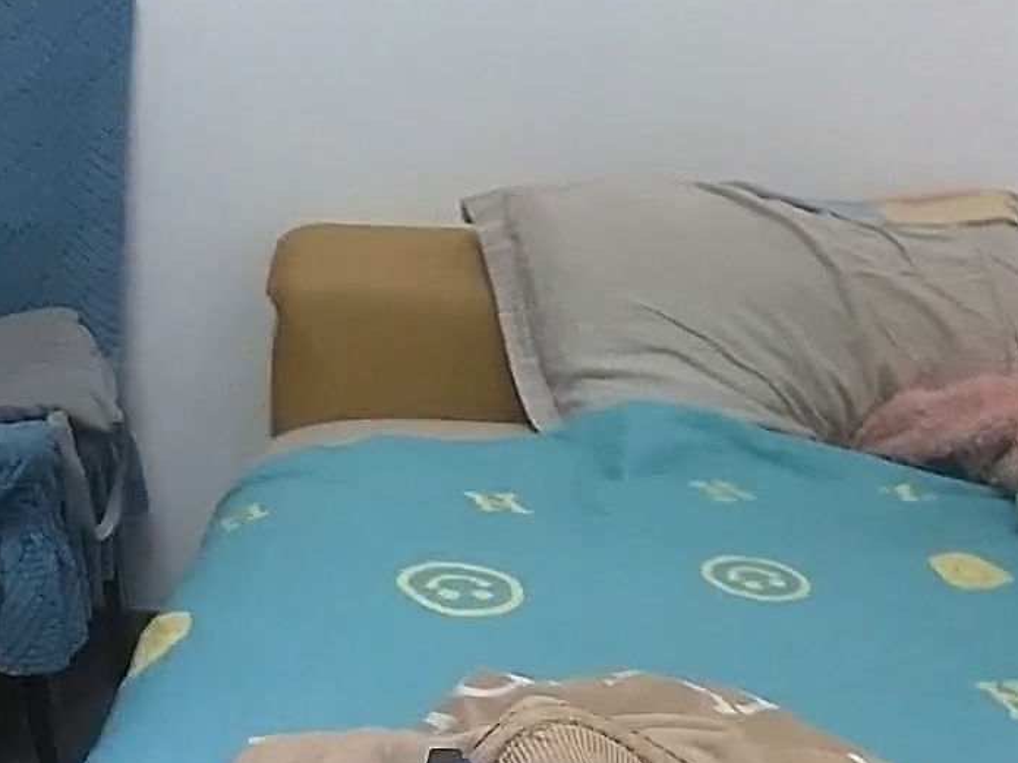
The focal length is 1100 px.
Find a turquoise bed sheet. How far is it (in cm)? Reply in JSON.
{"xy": [882, 601], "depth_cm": 69.3}
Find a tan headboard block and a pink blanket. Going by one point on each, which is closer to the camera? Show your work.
Tan headboard block: pixel (385, 315), depth ≈ 110.3 cm
Pink blanket: pixel (1004, 428), depth ≈ 93.0 cm
Comparison: 93.0 < 110.3
Closer to the camera: pink blanket
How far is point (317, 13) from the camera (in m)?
1.145
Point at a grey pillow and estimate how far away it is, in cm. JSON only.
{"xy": [727, 296], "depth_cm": 104.5}
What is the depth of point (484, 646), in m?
0.595
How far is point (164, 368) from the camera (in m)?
1.260
